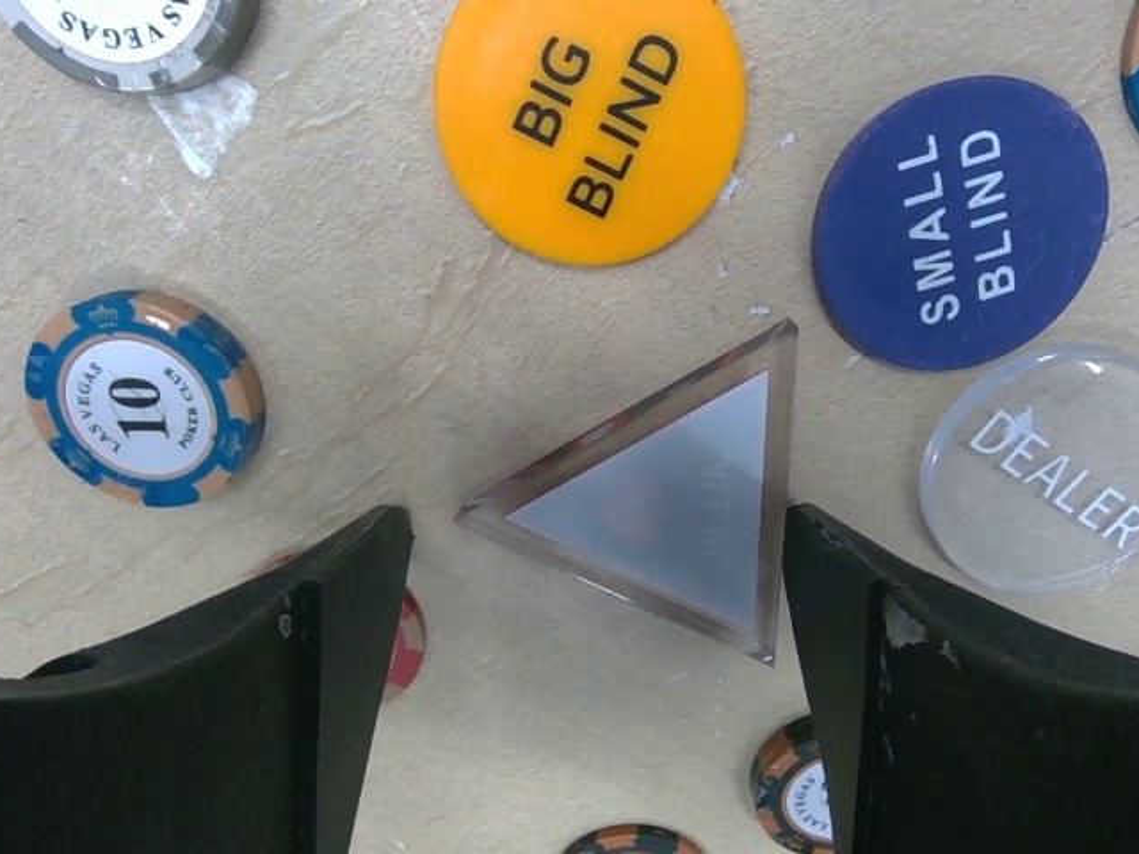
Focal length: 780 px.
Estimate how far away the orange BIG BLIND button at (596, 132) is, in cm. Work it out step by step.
Real size ≈ 4.8 cm
Edges: (438, 132), (741, 132)
Size in pixels = 741 - 438 = 303 px
Distance = focal length × real size / size in pixels = 780 × 4.8 / 303 = 12.4 cm
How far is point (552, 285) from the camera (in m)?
0.13
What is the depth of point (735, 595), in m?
0.16
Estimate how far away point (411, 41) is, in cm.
11.9
